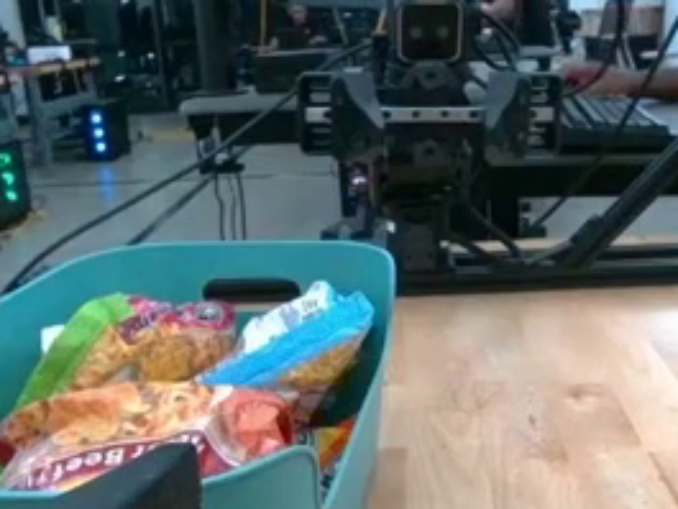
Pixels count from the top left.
The scene depth at the point at (x=60, y=356) is 373 mm.
The point at (x=60, y=356) and the point at (x=31, y=505) are 147 mm apart.
The distance between the lens and the point at (x=341, y=379) is 411 mm.
distance from the point at (x=275, y=333) to the point at (x=277, y=262) is roughly 101 mm
The distance from the camera to the point at (x=31, y=505) is 234 mm.
